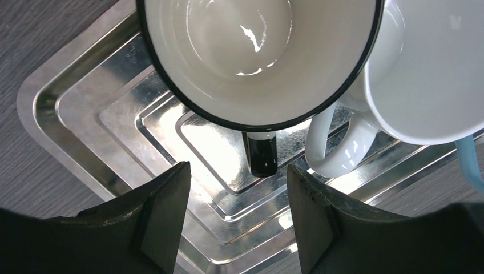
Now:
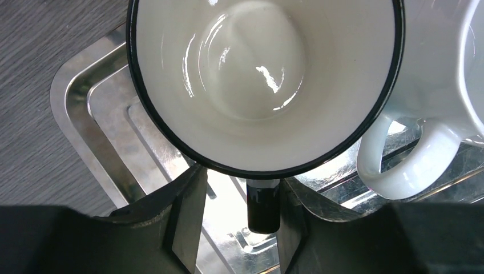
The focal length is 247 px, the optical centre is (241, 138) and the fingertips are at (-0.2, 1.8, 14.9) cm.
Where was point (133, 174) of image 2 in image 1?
[115, 171]
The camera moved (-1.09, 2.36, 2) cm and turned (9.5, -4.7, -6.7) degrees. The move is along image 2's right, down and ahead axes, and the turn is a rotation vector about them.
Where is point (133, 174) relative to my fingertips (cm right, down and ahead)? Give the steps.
Match in image 1: (115, 171)
Lens distortion: small
With the camera's turn undone = (115, 171) rotated by (-9.5, 4.7, 6.7) degrees = (131, 198)
Disparity in y = 198 - 174 = 24 px
Pixels from centre = 198 - 138 = 60 px
Depth = (focal length · move down - pixels from centre · move ahead) / disparity = (247 · 2.36 - 60 · 2) / 24 = (582.92 - 120) / 24 = 462.92 / 24 = 19.3 cm
Right of the camera = (x - centre x) · depth / focal length = (133 - 241) · 19.3 / 247 = -8.4 cm
Down from the camera = (y - centre y) · depth / focal length = (174 - 138) · 19.3 / 247 = 2.8 cm
Offset = (right, down, depth) - fingertips = (-8.4, 2.8, 19.3) - (-0.2, 1.8, 14.9) = (-8.2, 1.0, 4.4) cm
If I closed now, would that point be between the fingertips? no
